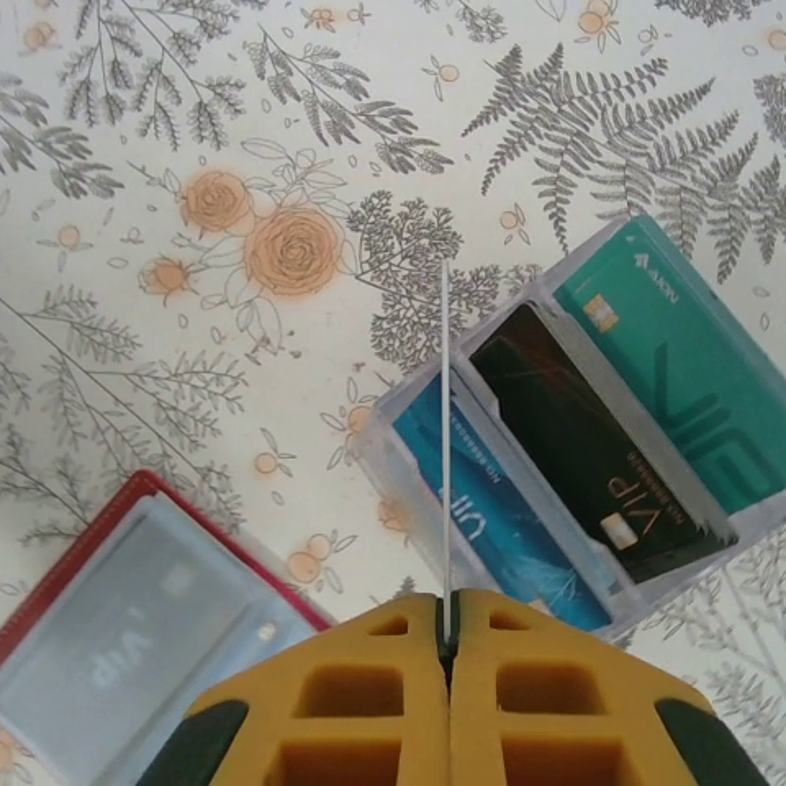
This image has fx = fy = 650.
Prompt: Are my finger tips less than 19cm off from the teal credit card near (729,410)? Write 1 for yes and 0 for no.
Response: 1

